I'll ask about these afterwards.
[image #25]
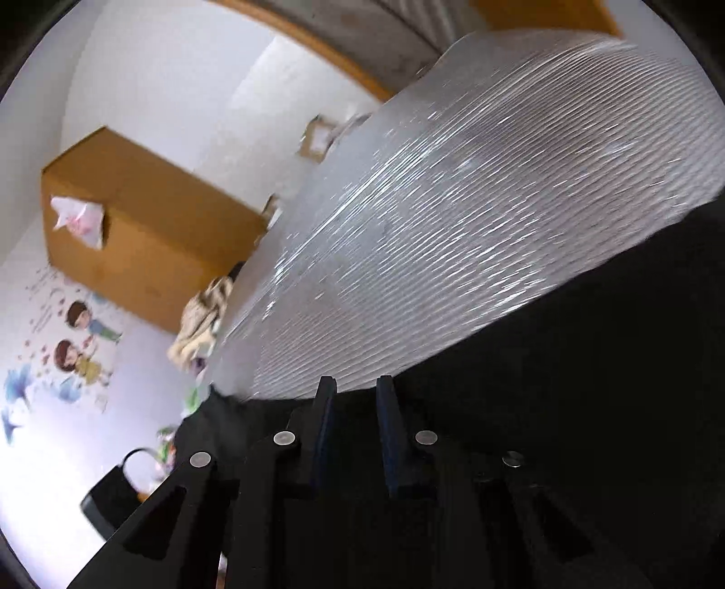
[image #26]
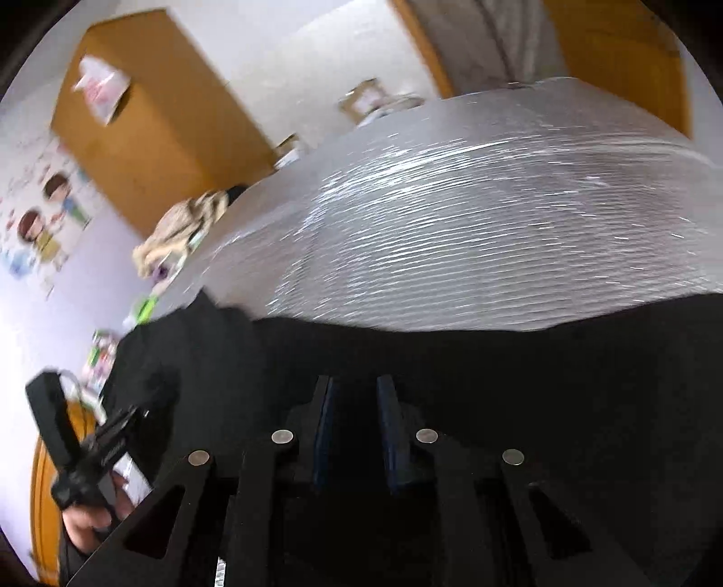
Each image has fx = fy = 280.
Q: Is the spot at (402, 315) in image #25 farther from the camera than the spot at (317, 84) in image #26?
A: No
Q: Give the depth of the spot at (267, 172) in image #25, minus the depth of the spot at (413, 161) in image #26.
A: 41.8 inches
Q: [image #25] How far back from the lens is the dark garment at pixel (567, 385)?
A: 2.7 inches
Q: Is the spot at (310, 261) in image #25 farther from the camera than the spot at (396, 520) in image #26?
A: Yes
